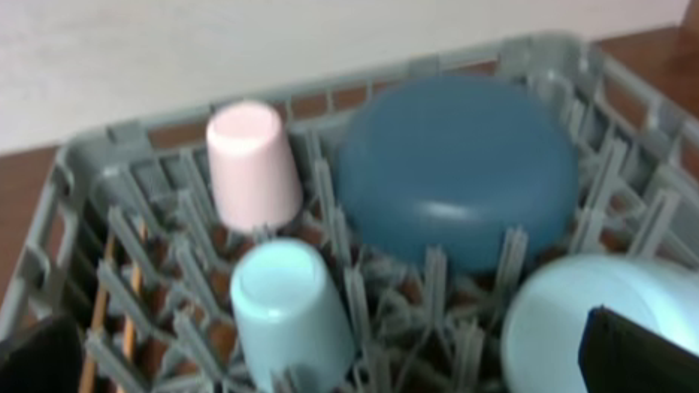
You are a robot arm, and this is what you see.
Input: Pick the nearer of the point at <383, 372> and the point at <18, 51>. Reply in plain English.
Output: The closer one is the point at <383, 372>.
Input: From the camera's point of view, how much farther is the point at <229, 320> than the point at <281, 319>? Reply in plain English.
Output: Estimated 11.2 cm.
Input: By what amount is the point at <114, 6> deeper than the point at <496, 192>? Reply in plain English.
Output: About 16.7 cm further away.
Input: Quick one: depth of the point at <356, 151>? Reply in plain English.
Output: 37.6 cm, roughly.
